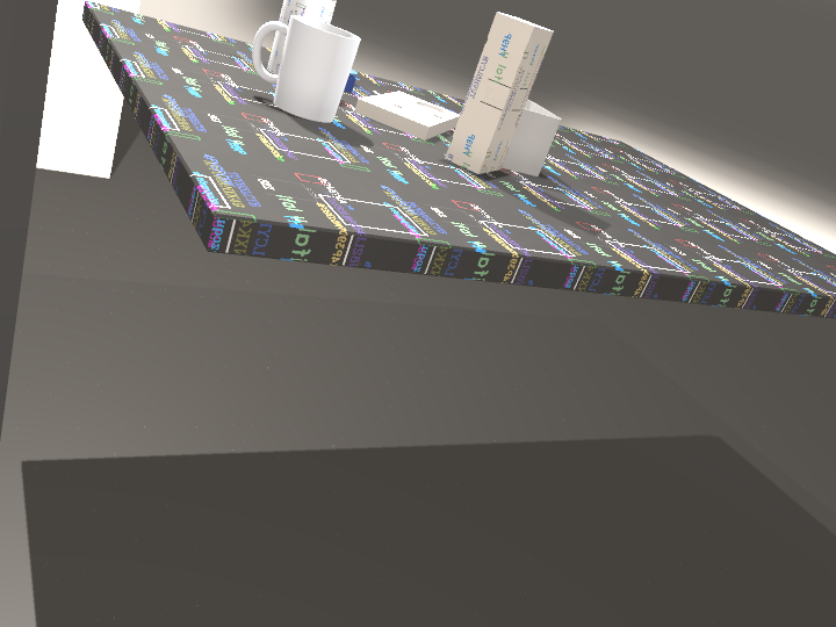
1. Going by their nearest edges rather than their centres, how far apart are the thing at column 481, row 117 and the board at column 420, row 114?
5.4 centimeters.
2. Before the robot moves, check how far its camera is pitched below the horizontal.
23 deg.
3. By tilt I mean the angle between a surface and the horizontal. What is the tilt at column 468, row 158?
90 deg.
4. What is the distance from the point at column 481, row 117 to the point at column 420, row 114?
16.7 centimeters.
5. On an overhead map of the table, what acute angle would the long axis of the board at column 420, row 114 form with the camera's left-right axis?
73 deg.
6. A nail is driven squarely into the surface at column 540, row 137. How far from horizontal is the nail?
0 deg.
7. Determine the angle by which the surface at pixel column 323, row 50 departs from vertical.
2 deg.
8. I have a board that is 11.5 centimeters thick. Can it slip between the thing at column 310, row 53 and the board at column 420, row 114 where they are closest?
No.
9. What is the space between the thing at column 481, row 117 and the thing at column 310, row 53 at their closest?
13.7 centimeters.
